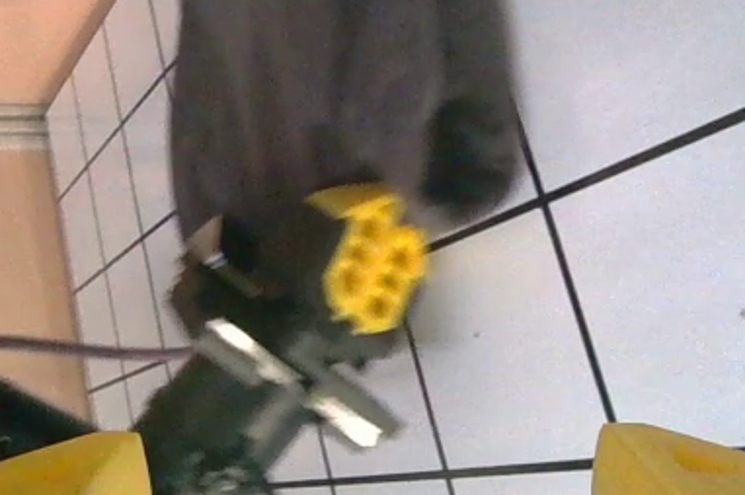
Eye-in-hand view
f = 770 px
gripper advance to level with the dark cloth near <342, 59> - 10 inches
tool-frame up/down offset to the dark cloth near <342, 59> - down: 1 inch
